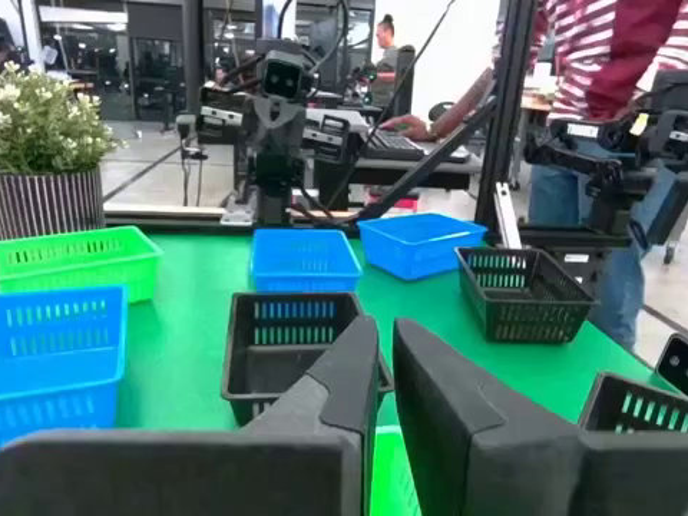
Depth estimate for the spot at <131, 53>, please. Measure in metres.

approx. 3.819 metres

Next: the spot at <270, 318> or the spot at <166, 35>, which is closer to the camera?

the spot at <270, 318>

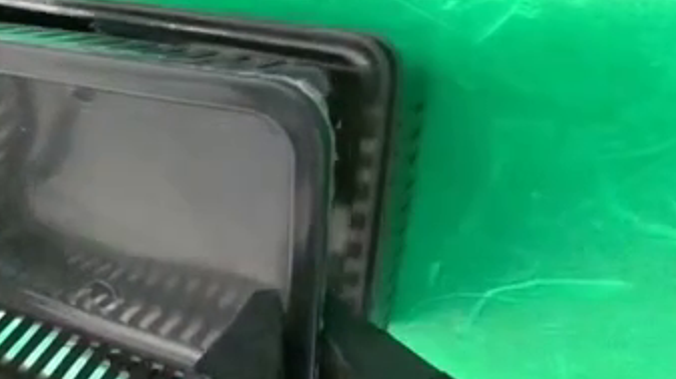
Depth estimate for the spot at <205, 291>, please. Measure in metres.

approx. 0.186 metres

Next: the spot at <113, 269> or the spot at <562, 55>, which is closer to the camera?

the spot at <562, 55>

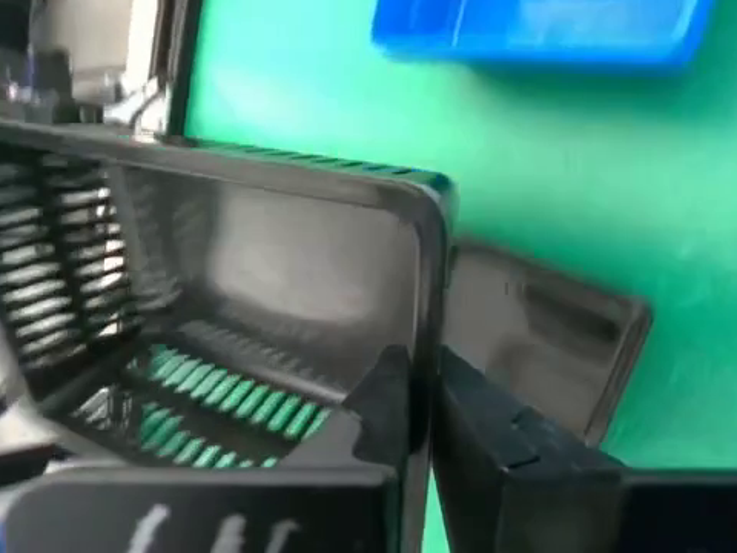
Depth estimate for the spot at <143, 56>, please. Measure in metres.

approx. 0.581 metres

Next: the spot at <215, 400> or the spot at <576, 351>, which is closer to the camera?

the spot at <215, 400>

